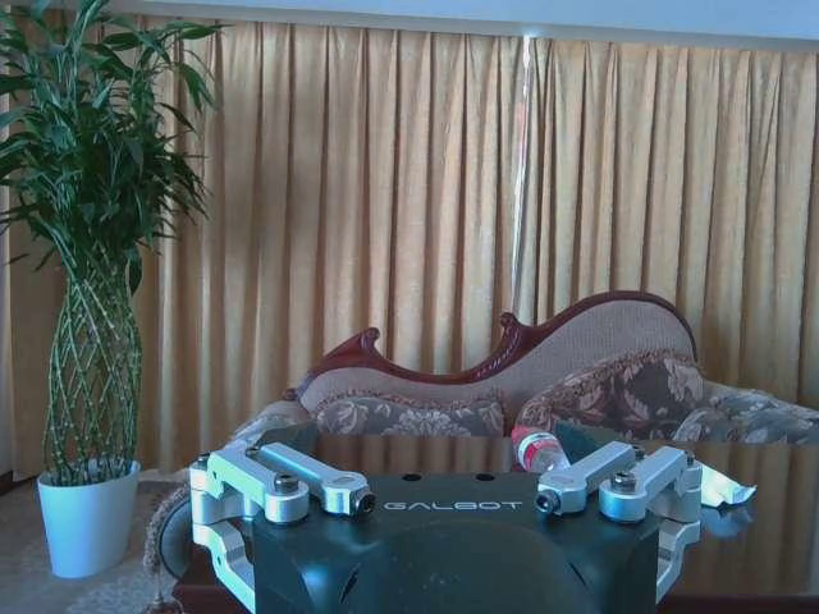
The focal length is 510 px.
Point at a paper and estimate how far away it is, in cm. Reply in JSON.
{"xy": [724, 488], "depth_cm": 62.5}
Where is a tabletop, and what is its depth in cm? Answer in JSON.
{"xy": [768, 525], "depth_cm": 58.0}
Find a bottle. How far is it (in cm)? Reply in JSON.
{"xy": [540, 449], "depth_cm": 67.6}
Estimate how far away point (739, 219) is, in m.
2.677
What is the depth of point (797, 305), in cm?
268.5
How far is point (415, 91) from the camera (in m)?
2.538
